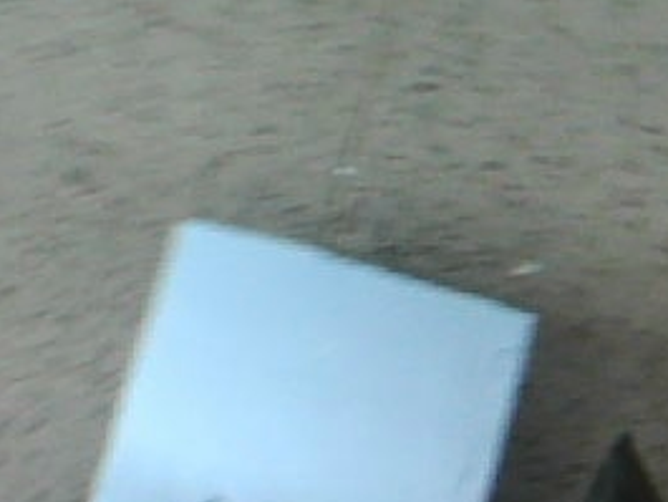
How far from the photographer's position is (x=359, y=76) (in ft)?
0.904

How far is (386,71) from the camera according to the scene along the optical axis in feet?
0.907

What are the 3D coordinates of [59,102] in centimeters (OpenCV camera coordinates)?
(-6.0, -3.3, 26.7)

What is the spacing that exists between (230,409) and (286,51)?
10.4 cm

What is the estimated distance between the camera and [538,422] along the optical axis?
26.2 centimetres

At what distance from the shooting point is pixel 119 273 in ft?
0.852

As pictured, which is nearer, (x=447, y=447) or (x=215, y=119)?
(x=447, y=447)

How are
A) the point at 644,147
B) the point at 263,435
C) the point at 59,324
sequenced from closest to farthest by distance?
the point at 263,435, the point at 59,324, the point at 644,147

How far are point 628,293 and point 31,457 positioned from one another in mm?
129

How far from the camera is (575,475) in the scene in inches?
10.26

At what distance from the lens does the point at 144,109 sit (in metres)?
0.269

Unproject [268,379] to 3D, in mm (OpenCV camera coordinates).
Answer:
(-10, 21, 199)

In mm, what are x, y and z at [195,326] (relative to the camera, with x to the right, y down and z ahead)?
(-22, 12, 200)

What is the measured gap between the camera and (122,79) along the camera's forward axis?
27.0cm

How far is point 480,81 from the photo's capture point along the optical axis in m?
0.278

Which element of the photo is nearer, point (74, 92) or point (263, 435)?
point (263, 435)

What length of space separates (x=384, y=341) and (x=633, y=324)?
0.086 meters

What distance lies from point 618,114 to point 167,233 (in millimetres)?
101

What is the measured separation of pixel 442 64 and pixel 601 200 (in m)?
0.045

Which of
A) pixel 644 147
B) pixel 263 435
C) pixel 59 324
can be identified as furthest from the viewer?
pixel 644 147

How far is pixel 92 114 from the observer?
10.51 inches

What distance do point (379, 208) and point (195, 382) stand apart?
0.275 ft
